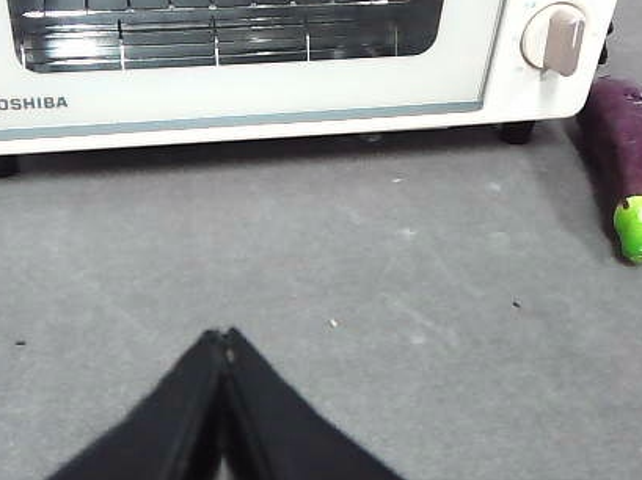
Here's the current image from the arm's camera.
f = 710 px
Question: Specify the displacement of the fingertips to the oven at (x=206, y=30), resolved along the gripper's left-right, up-down and forward-back axes. Answer in cm.
Answer: Left: 0.8 cm; up: 2.9 cm; forward: 26.8 cm.

